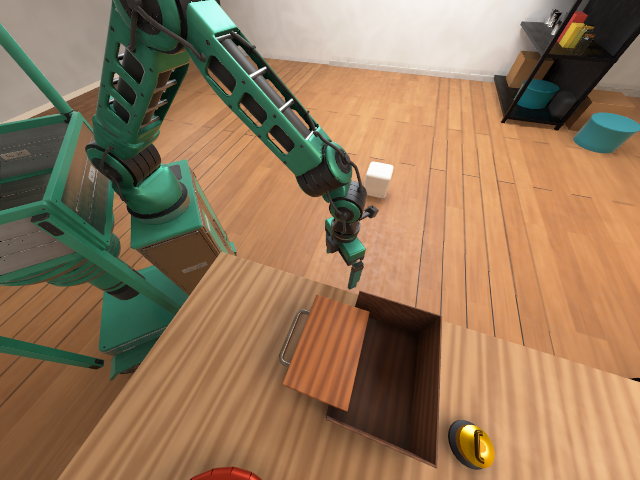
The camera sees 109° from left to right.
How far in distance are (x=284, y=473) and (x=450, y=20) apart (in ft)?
14.701

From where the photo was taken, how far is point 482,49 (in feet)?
10.022

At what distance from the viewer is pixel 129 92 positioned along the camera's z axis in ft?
1.379

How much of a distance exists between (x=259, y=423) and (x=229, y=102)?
58.1cm

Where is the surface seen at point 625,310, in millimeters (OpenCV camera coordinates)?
(1760, 406, 1315)

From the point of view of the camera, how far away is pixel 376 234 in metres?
1.669

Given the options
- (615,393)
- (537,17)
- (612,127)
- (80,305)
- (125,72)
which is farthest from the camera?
(537,17)

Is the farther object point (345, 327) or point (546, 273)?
point (546, 273)

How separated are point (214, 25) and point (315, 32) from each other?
4314 millimetres

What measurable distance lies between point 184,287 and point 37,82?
0.735m

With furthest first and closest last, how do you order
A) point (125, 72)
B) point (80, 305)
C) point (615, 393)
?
point (80, 305), point (615, 393), point (125, 72)

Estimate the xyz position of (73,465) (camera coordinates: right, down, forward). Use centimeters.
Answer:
(-44.6, 40.8, 41.3)

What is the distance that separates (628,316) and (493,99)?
2.810 meters

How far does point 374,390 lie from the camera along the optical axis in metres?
0.470

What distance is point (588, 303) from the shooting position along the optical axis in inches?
52.87

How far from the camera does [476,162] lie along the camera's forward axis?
2157mm

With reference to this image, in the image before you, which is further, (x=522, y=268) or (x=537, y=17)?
(x=537, y=17)

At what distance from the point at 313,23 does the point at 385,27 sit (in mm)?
1076

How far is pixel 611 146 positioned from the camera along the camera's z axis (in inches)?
84.59

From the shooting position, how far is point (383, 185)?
5.786ft

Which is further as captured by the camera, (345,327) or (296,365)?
(345,327)

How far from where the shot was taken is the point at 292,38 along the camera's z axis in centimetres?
366.2

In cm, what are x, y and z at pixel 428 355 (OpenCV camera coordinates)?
(20.9, 22.3, 44.0)
